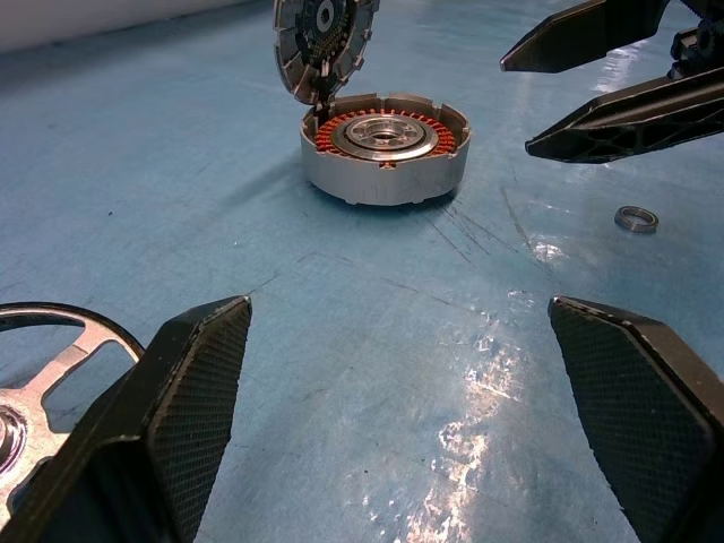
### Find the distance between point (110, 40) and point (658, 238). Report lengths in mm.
~551 mm.

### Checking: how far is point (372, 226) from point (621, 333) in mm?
~158 mm.

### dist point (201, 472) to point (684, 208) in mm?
~277 mm.

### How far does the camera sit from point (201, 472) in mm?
~75 mm.

